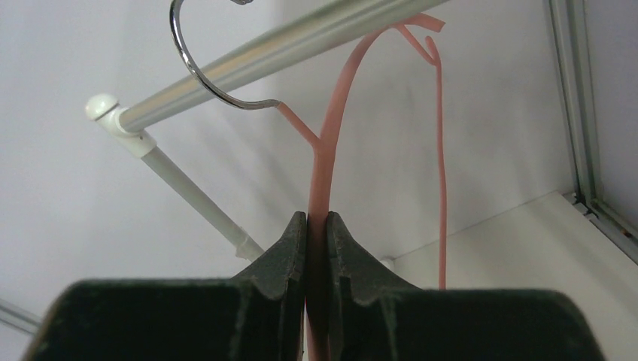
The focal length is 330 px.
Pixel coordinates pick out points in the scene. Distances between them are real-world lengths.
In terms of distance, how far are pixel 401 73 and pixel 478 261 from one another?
37.7 cm

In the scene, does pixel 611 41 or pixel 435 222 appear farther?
pixel 435 222

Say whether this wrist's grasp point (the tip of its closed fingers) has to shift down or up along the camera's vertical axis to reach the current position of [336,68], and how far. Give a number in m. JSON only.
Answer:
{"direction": "up", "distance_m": 0.181}

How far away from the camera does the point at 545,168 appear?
59.2 centimetres

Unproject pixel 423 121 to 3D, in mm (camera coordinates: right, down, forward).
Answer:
(166, -96, 525)

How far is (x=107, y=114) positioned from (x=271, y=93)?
23.8 cm

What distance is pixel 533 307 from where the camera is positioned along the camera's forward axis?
1.26 inches

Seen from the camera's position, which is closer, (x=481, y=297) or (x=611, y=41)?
(x=481, y=297)

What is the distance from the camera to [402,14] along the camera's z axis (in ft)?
0.412

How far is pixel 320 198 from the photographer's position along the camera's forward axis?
0.138 meters

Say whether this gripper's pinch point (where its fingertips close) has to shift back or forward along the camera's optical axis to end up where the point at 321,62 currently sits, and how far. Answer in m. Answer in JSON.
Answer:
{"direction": "forward", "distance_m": 0.316}

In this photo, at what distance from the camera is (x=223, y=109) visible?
19.41 inches

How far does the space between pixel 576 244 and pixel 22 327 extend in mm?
1157

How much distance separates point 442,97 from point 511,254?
12.31 inches

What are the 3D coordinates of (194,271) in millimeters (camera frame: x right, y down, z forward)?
(-271, 192, 687)

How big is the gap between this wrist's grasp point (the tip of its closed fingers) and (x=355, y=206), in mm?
474

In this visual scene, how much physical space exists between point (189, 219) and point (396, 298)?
0.630 m

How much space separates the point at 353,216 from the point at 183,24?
423mm

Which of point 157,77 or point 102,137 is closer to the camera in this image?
point 157,77

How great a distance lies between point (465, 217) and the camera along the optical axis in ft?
2.142

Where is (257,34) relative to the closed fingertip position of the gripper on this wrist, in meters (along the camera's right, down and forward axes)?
(-0.086, -0.215, 0.289)

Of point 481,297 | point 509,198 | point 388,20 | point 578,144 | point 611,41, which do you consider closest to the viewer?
point 481,297

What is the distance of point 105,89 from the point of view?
0.461 metres

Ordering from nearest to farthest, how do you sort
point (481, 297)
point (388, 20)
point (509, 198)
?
point (481, 297) < point (388, 20) < point (509, 198)

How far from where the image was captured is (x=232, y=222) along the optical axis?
383mm

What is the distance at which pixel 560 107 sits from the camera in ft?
1.721

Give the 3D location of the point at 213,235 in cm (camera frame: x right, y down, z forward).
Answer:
(-21.2, 10.7, 63.2)
